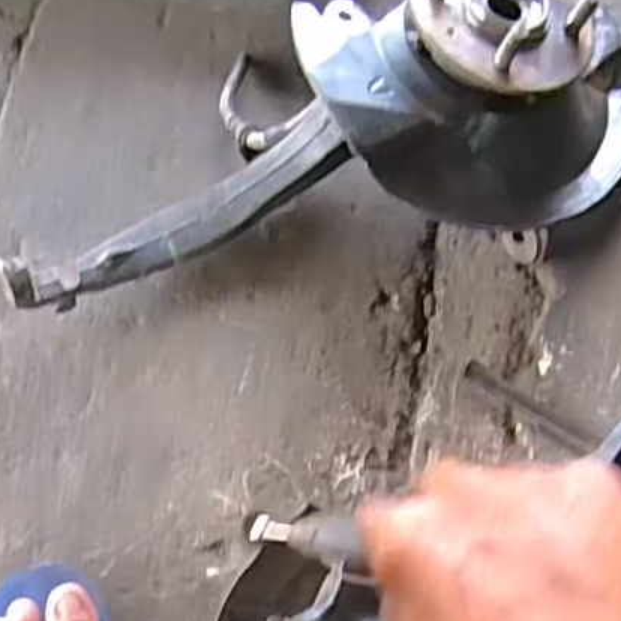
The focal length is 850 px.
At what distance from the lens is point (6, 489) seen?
0.614 metres

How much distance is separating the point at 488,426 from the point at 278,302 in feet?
0.603

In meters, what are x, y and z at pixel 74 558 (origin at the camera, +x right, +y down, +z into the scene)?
(-0.166, 0.175, 0.603)

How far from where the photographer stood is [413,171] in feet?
1.979

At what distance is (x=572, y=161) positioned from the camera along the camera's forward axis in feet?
2.078

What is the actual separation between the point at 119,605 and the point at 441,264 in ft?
1.124

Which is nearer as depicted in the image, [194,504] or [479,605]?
[479,605]

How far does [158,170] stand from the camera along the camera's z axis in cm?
70.8

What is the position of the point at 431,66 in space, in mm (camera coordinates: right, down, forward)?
(84, -170, 595)

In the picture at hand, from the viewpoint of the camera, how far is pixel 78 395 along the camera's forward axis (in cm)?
63.4

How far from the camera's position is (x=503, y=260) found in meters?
0.658

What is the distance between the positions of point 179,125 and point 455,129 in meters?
0.242

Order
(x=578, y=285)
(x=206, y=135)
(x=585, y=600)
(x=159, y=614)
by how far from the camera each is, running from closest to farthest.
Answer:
(x=585, y=600)
(x=159, y=614)
(x=578, y=285)
(x=206, y=135)

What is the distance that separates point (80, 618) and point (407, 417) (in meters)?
0.260

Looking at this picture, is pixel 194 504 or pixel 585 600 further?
pixel 194 504

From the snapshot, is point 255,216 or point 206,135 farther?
point 206,135

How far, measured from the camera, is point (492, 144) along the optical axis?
0.612 meters

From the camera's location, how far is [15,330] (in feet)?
2.151

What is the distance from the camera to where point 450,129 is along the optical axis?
1.984ft

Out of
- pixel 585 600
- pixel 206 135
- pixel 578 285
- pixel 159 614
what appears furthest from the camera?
pixel 206 135

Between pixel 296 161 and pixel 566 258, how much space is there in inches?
8.65

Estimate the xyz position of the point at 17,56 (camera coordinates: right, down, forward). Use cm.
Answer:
(-25.1, -21.8, 74.8)

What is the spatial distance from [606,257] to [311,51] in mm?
272
